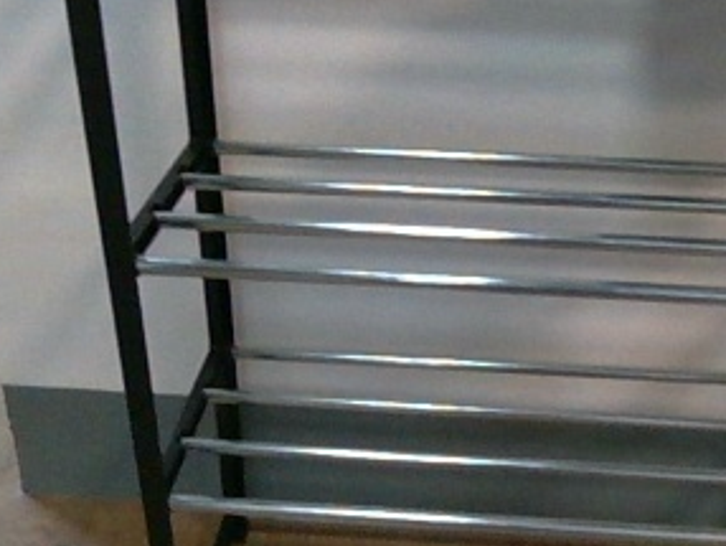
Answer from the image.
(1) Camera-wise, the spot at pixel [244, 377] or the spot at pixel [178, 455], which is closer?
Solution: It looks like the spot at pixel [178, 455] is nearer.
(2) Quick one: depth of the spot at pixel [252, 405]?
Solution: Estimated at 837 mm.
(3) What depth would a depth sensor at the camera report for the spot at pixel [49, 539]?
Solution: The camera is 850 mm from the spot at pixel [49, 539].
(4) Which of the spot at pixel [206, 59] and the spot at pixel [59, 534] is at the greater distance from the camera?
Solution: The spot at pixel [59, 534] is the more distant one.
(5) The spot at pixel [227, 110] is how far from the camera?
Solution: About 694 mm.
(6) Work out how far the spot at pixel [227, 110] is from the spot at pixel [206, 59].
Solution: About 48 mm apart.
